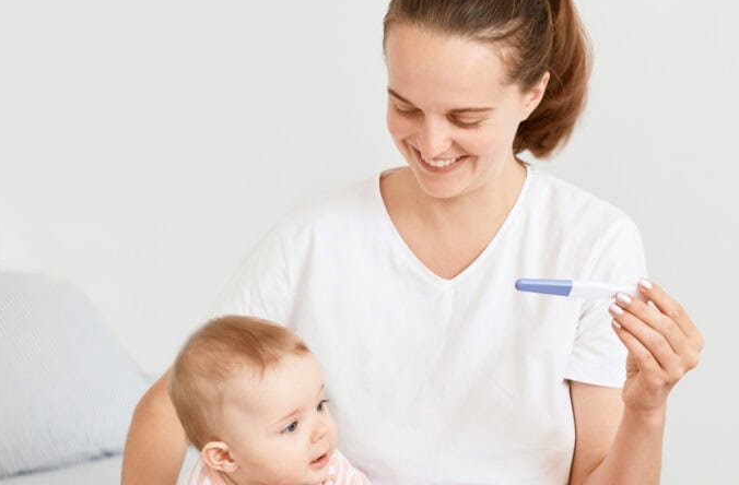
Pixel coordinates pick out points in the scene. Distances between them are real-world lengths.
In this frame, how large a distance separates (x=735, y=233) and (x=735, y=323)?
0.18m

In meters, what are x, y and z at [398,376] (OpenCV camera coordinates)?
(0.03, 0.15, 1.44)

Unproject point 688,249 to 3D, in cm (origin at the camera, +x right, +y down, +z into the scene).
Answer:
(64, 1, 266)

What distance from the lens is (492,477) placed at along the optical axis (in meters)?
1.41

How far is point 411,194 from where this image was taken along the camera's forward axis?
1502 millimetres

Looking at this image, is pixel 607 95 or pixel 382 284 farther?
pixel 607 95

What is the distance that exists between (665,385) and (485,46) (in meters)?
0.38

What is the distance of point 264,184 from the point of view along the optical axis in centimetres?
319

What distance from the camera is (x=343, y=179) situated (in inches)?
123

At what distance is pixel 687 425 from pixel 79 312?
4.20 feet

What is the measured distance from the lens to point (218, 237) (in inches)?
126

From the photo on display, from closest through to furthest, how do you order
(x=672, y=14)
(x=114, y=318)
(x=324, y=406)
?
(x=324, y=406)
(x=672, y=14)
(x=114, y=318)

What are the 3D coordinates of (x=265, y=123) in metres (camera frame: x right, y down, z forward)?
(-0.25, -0.29, 3.19)

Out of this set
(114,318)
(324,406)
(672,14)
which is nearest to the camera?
(324,406)

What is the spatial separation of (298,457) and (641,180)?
1.62m

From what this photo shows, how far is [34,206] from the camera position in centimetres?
307

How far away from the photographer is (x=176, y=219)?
10.5 feet

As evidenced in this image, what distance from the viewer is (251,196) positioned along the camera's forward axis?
319 cm

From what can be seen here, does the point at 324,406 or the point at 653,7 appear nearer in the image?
the point at 324,406

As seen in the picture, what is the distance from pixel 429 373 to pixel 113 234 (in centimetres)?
184

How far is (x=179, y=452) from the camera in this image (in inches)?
57.5

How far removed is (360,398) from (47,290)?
138 cm

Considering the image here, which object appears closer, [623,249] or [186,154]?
[623,249]
